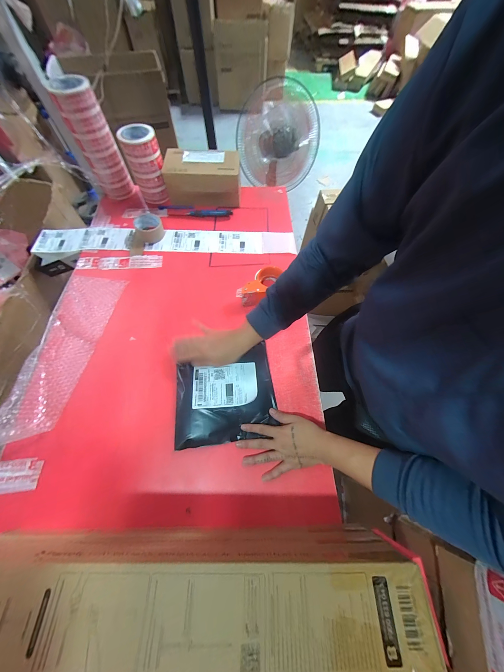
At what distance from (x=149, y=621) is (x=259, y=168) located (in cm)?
167.5

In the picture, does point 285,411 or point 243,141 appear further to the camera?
point 243,141

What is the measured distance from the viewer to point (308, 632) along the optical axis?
26.0cm

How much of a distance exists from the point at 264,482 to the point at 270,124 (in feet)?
5.08

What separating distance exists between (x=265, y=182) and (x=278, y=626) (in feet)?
5.54

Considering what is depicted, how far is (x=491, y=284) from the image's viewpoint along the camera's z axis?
0.16 meters

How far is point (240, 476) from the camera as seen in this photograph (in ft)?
1.54

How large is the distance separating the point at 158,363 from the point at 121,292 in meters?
0.27

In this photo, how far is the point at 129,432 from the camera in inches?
19.86

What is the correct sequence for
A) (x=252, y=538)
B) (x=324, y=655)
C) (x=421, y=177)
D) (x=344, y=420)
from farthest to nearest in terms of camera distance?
(x=344, y=420), (x=252, y=538), (x=324, y=655), (x=421, y=177)

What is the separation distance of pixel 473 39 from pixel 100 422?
72.2 cm

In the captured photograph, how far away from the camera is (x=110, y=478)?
45.3 cm

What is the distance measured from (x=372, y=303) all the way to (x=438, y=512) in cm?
27.7

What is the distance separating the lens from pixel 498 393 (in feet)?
0.56

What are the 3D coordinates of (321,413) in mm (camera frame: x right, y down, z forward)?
(165, 184, 523)

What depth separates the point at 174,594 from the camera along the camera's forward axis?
10.50 inches

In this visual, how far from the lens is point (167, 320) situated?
0.62 metres

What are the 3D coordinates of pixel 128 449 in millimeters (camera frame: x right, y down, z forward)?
(-274, 252, 486)

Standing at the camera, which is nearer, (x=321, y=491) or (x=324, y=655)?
(x=324, y=655)

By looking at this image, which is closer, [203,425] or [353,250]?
[353,250]

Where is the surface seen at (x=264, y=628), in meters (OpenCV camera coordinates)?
(0.015, 0.347, 0.261)

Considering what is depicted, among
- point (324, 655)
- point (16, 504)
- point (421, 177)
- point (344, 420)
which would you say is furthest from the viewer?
point (344, 420)

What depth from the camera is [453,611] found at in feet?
1.39
